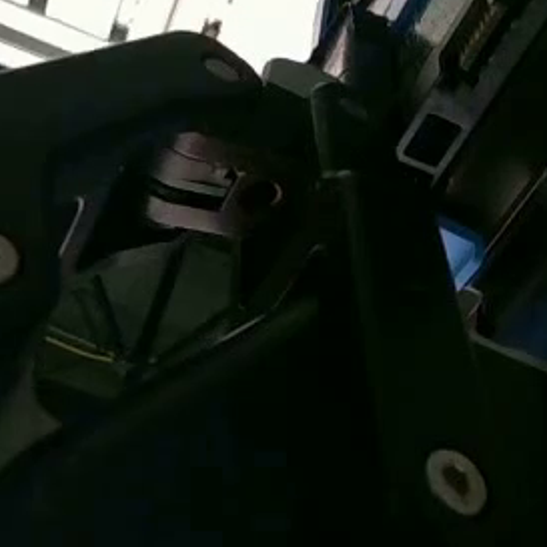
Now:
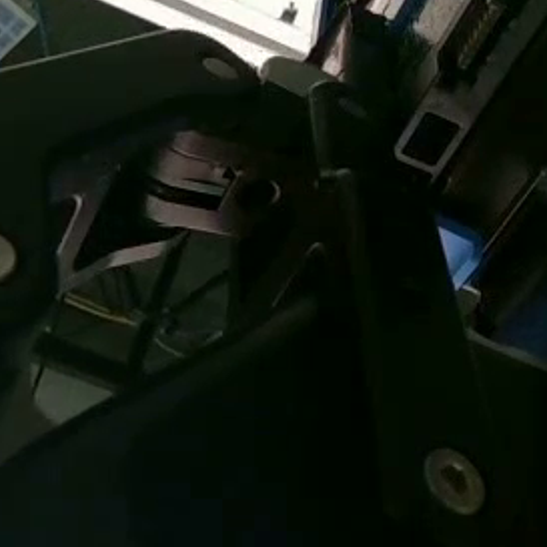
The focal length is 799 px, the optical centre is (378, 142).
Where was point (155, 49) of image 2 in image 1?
on the gripper
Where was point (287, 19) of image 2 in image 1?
hidden
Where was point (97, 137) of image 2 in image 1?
on the gripper
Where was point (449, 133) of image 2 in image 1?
moved
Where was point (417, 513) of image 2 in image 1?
on the gripper
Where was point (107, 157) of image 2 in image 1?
on the gripper
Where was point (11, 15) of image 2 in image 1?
out of view
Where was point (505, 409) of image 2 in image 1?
on the gripper
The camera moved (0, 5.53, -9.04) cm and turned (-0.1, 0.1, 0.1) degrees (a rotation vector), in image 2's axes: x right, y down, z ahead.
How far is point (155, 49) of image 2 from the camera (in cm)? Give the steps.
In image 1: it moves with the camera, so can't triangulate
Depth ≈ 10.6 cm
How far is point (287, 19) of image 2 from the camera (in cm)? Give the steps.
In image 1: hidden, so can't triangulate
Depth ≈ 50.0 cm
